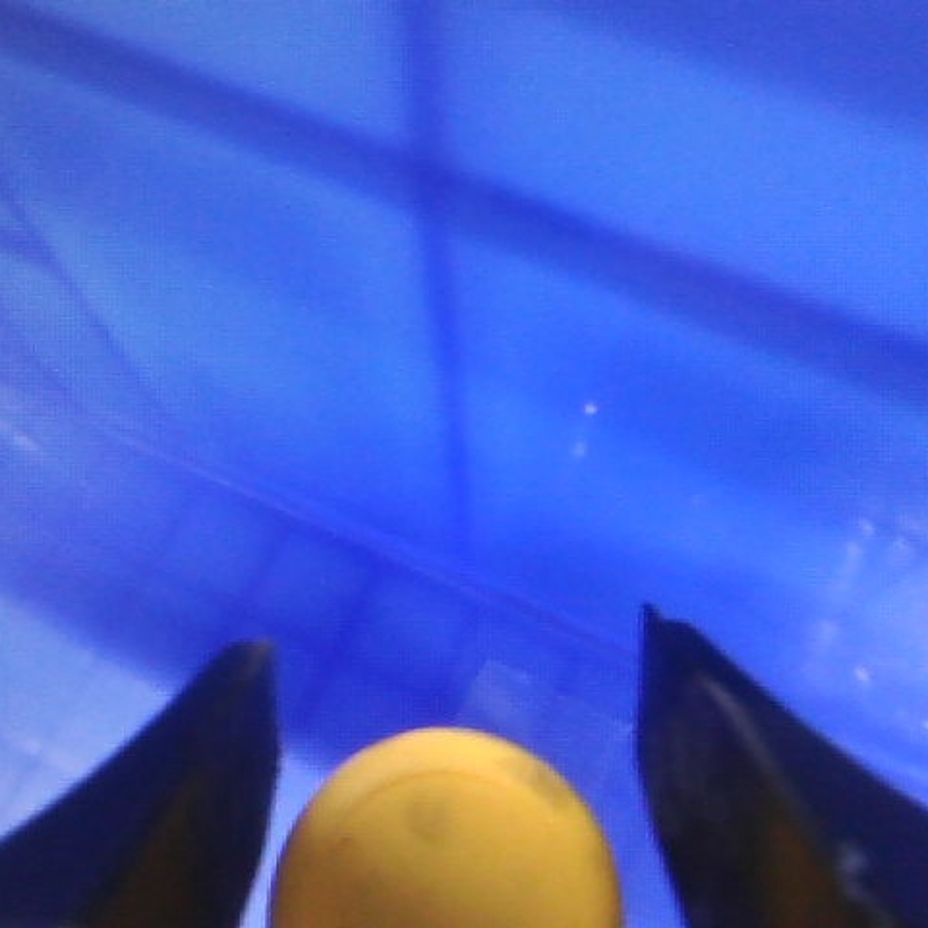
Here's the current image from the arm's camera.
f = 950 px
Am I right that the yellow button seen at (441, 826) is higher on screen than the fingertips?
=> No.
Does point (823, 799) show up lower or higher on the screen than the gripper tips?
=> Lower.
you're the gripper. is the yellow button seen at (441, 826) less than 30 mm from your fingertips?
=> Yes.
